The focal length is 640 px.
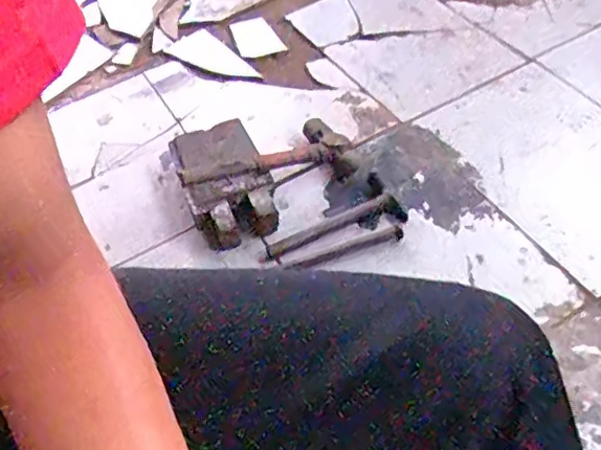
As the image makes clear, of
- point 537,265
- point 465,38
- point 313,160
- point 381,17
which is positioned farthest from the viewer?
point 381,17

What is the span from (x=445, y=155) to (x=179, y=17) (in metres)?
0.656

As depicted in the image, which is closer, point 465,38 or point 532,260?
point 532,260

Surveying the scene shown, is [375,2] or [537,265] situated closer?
[537,265]

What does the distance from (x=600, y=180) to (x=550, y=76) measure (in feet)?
0.718

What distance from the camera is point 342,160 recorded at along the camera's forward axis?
950mm

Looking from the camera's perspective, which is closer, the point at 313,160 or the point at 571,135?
the point at 313,160

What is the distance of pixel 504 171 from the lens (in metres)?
0.977

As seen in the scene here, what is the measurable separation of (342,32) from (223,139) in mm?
387

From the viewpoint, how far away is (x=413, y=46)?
110.9 cm

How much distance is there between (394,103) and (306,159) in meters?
0.186

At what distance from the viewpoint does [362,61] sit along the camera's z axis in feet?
3.626

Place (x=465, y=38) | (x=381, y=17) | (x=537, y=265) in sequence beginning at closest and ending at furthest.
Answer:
(x=537, y=265), (x=465, y=38), (x=381, y=17)

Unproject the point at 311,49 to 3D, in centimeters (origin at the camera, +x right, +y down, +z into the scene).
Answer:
(2.0, -32.7, 118.4)

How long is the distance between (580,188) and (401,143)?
456 millimetres

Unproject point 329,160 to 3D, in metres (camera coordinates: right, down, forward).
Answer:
(0.043, -0.096, 0.948)

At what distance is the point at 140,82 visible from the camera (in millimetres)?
1139

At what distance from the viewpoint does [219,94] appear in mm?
1123

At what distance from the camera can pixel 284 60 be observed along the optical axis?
1175 mm

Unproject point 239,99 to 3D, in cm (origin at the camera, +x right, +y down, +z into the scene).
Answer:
(-10.7, -21.9, 111.4)

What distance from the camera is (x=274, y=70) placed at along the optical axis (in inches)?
45.68

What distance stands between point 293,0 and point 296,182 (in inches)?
21.52

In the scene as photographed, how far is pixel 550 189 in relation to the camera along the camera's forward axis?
4.243 feet
